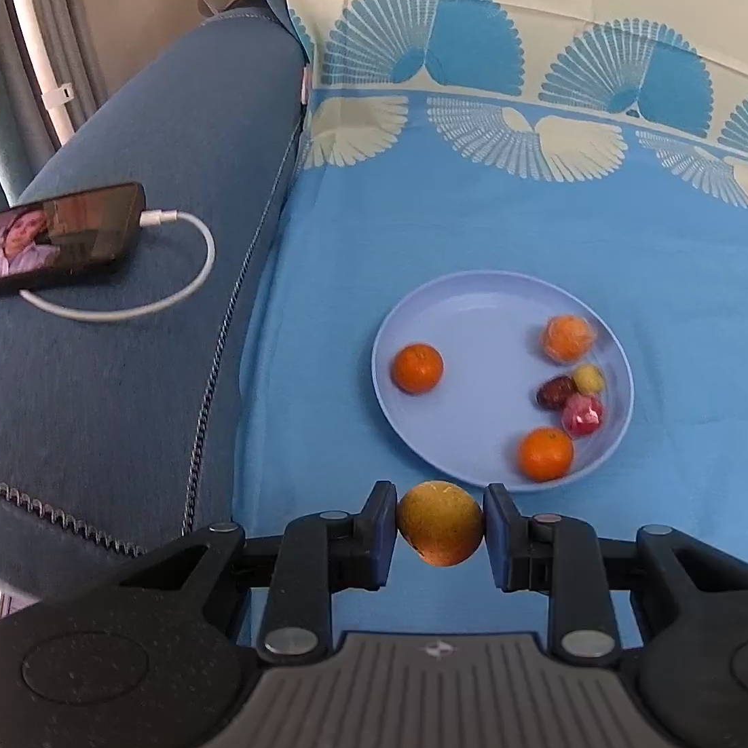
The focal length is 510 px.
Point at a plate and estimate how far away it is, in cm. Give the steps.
Location: (457, 299)
Edge pixels: (372, 364), (634, 396)
Size in pixels = sqrt((634 - 372)^2 + (396 - 364)^2) = 264 px
True size ≈ 20.0 cm
Depth = focal length * true size / size in pixels = 510 * 20.0 / 264 = 38.6 cm
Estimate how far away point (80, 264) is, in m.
0.215
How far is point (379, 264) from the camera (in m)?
0.463
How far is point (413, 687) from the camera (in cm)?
5.2
